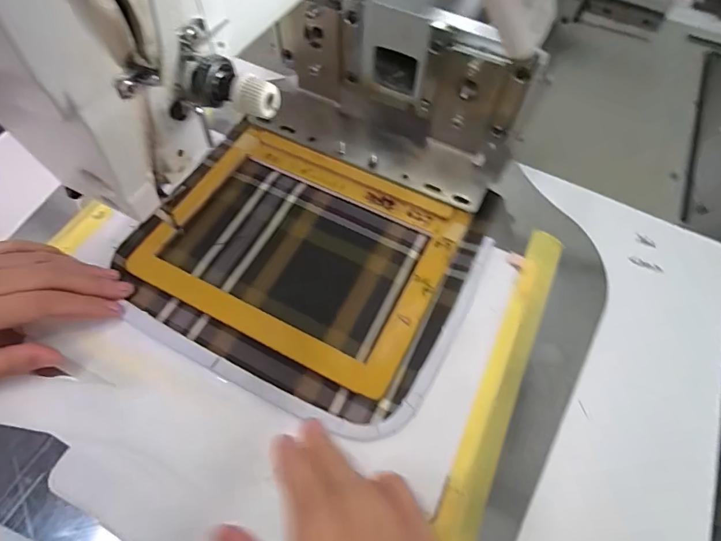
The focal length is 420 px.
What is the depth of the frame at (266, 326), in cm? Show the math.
Edges: (157, 222), (407, 348)
Actual span ≈ 21.9 cm
Span in the image = √((407 − 157)² + (348 − 222)²) = 280 px
Distance from the camera = focal length × actual span ÷ span in the image = 420 × 21.9 ÷ 280 = 32.9 cm
